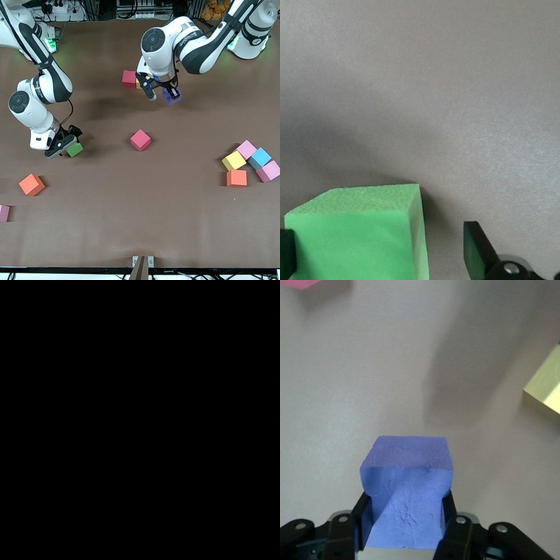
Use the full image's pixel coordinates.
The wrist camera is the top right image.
The separation between the fingertips and the green block at (356,247) measures 1.3 in.
